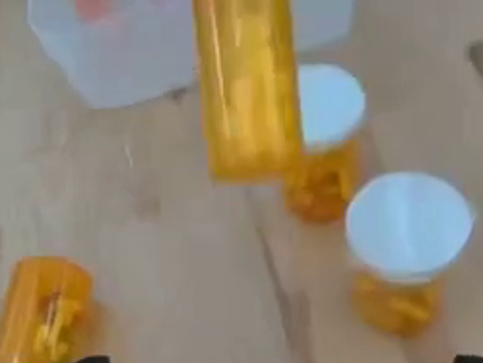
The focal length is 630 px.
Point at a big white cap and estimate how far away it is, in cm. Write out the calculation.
Pixel: (410, 214)
Edges: (366, 184), (447, 265)
Apparent size = sqrt((447 - 366)**2 + (265 - 184)**2) = 115 px
True size ~ 4.5 cm
Distance = focal length * true size / apparent size = 630 * 4.5 / 115 = 24.7 cm
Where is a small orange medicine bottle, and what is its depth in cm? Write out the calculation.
Pixel: (321, 183)
Edges: (317, 223), (336, 67)
Apparent size = sqrt((336 - 317)**2 + (223 - 67)**2) = 157 px
True size ~ 7.6 cm
Distance = focal length * true size / apparent size = 630 * 7.6 / 157 = 30.5 cm
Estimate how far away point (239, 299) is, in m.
0.304
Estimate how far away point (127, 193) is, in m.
0.349
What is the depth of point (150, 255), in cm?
32.6
